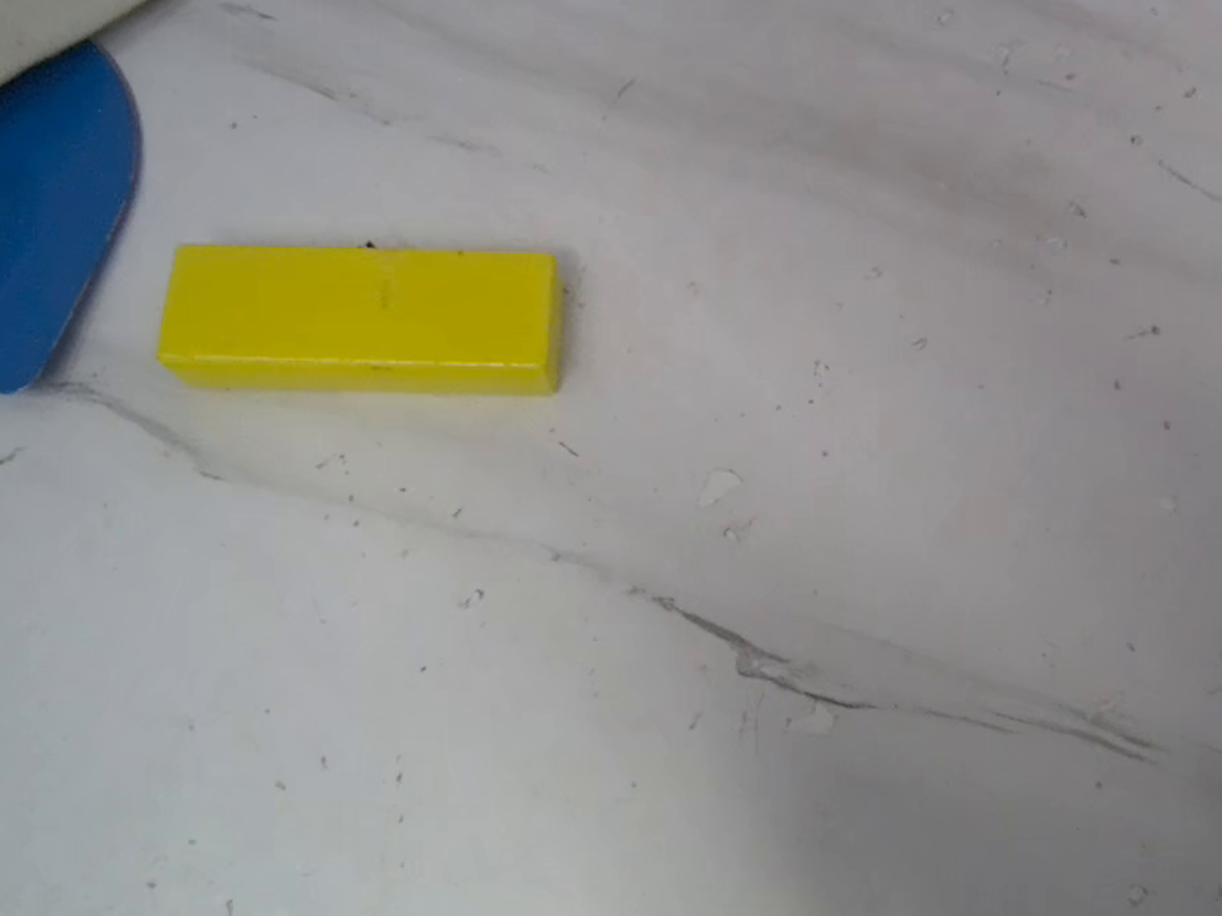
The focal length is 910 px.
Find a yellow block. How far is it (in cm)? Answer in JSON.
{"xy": [278, 315], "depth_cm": 21.6}
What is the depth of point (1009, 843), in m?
0.200
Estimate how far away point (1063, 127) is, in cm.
24.9
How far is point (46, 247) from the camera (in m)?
0.227
